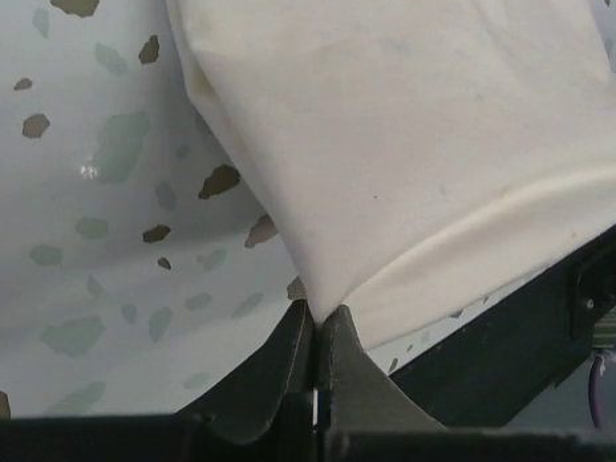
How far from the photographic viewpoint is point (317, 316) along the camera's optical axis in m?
0.128

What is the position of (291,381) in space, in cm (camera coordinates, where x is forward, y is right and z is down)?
(8.9, -0.3, 2.6)

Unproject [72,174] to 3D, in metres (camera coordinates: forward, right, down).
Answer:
(0.174, -0.077, -0.018)

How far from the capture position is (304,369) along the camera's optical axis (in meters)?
0.097

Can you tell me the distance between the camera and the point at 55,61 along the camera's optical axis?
0.163 m

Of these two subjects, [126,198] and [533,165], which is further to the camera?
[533,165]

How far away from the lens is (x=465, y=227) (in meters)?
0.190

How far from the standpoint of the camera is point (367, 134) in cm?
19.3

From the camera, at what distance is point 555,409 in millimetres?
459

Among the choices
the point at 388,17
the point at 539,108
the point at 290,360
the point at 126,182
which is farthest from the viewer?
the point at 539,108

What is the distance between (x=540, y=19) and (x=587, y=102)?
50mm

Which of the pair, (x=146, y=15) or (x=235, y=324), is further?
(x=235, y=324)

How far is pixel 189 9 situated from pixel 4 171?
0.250ft

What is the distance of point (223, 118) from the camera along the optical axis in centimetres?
17.7

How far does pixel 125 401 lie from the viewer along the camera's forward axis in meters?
0.206

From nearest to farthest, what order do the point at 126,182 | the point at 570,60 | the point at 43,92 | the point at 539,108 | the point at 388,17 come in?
1. the point at 43,92
2. the point at 126,182
3. the point at 388,17
4. the point at 539,108
5. the point at 570,60

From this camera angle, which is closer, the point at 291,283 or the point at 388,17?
the point at 388,17

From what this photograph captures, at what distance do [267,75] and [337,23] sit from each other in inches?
1.61

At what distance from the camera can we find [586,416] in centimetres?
51.5

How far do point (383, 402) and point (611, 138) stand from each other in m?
0.229

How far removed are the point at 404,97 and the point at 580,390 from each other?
0.422 meters

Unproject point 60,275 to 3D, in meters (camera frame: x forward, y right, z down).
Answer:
(0.180, -0.083, 0.015)

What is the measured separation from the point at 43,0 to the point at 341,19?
103mm
